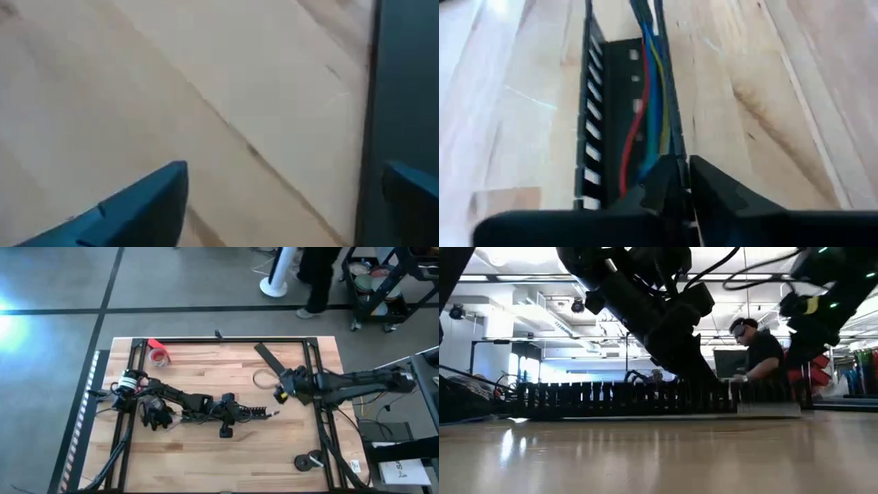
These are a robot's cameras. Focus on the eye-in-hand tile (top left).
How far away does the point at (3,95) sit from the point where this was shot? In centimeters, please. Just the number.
20.2
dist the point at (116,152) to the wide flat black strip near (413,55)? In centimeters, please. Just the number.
18.3
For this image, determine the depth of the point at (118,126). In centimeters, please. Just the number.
19.7
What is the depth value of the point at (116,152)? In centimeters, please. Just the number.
19.3
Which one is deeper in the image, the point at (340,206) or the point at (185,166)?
point at (340,206)
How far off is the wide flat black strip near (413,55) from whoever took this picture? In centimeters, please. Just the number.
20.4
